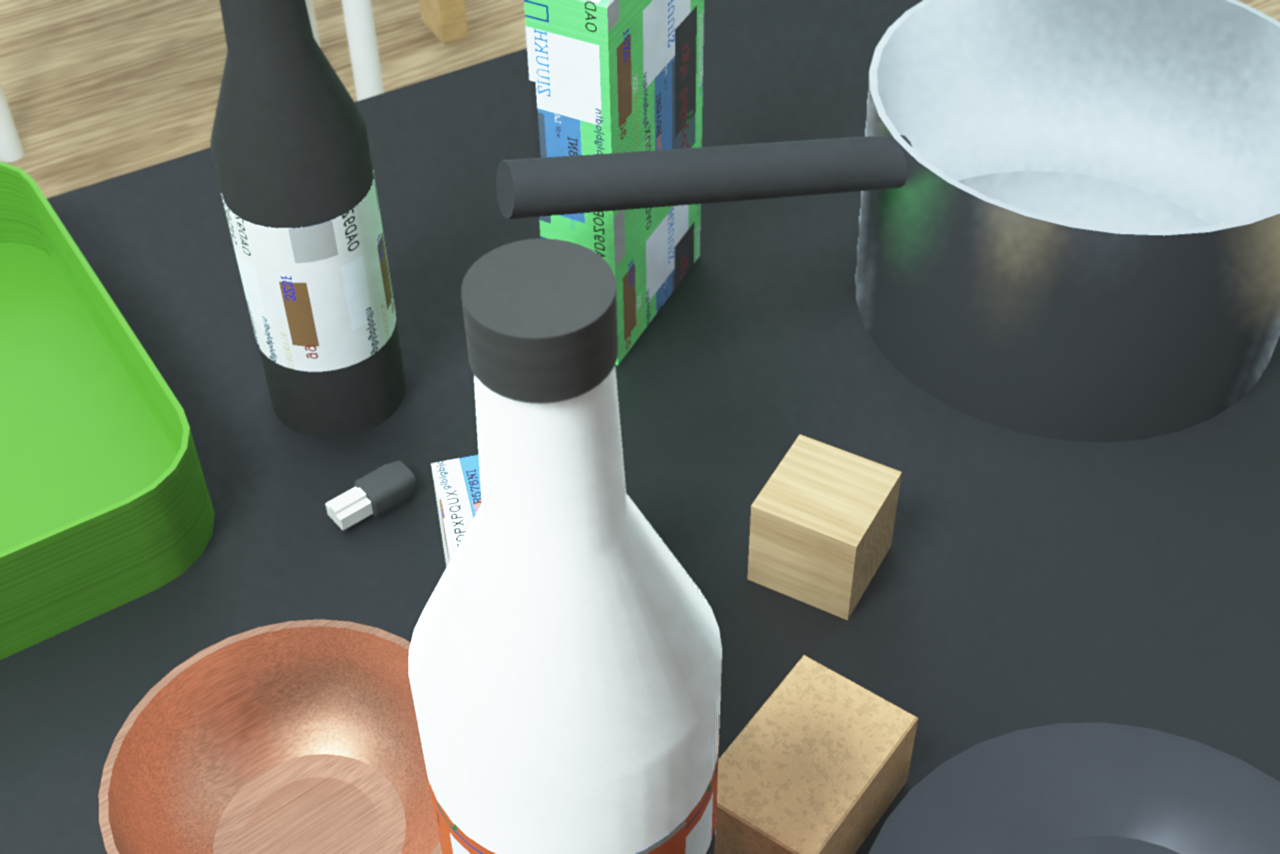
Can you tell how far the plug seen at (x=373, y=494) is from the camera?
673 mm
From the camera, how far is the bottle seen at (x=562, y=599)?
355 mm
How far away from the viewer does the box seen at (x=812, y=767) sit?
546 mm
What's the depth to the pot seen at (x=1045, y=145)?
828 mm
How distant is the box seen at (x=812, y=767) from the bottle seen at (x=562, y=599)?
218 mm
What's nearer the camera in this picture, point (x=1056, y=9) or point (x=850, y=645)?
point (x=850, y=645)
What's the depth to point (x=469, y=649)?
369 mm
